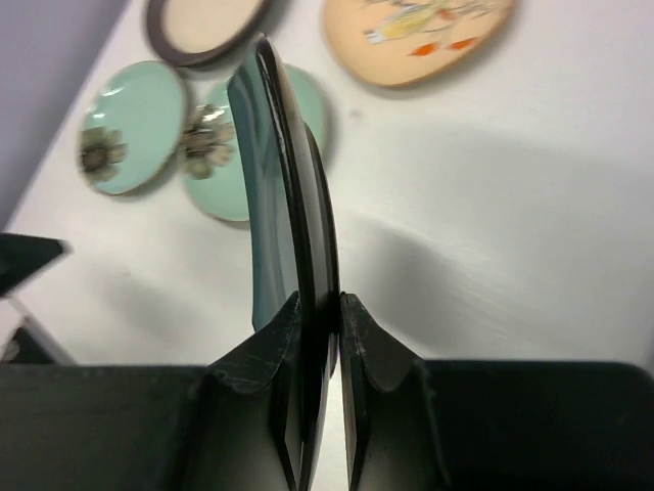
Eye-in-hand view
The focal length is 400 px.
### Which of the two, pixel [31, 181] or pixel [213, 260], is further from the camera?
pixel [31, 181]

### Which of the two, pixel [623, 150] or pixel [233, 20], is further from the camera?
pixel [233, 20]

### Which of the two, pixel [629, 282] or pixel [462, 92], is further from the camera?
pixel [462, 92]

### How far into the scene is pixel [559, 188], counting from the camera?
~34.7cm

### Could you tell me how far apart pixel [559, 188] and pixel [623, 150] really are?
~5.7cm

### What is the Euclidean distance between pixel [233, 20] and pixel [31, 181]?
~44.5cm

